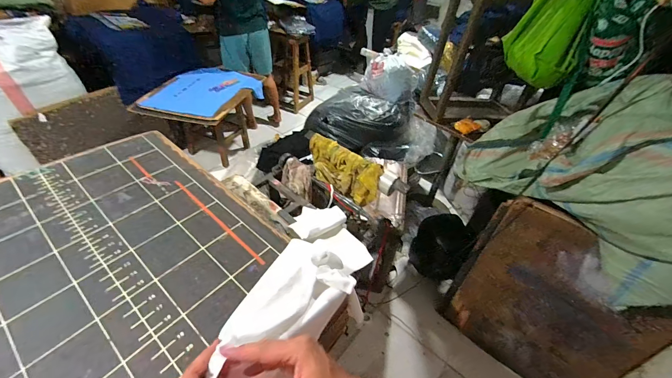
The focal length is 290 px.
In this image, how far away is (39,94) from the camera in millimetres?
1622

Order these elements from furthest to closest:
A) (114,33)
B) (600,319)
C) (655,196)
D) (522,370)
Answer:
(114,33) > (522,370) > (600,319) > (655,196)

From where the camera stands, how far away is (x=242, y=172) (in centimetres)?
192.9

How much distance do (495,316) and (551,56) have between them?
1125 millimetres

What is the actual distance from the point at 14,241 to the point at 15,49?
5.300 ft

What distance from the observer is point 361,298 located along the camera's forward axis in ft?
4.761

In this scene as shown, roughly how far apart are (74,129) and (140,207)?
5.452ft

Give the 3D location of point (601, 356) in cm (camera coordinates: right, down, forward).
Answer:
(104.8, 66.2, 113.0)

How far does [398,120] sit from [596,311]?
4.009 ft

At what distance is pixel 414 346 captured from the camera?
1.383 meters

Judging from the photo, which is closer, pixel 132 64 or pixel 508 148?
pixel 508 148

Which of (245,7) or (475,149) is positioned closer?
(475,149)

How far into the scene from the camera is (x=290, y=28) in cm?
254.1

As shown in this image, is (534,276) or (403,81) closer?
(534,276)

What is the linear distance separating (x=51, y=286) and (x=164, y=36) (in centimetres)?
229.2

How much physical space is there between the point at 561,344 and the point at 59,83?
2.906 meters

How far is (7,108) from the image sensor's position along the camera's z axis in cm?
155.3

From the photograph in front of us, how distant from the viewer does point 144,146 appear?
841mm

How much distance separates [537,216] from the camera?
3.452 ft

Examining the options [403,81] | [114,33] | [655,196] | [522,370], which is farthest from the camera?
[114,33]

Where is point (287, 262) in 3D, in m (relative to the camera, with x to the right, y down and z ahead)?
(-0.092, 0.140, 0.545)

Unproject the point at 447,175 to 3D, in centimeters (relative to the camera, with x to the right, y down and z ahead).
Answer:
(84.5, -10.3, 216.7)

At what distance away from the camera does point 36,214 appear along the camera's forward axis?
24.79 inches
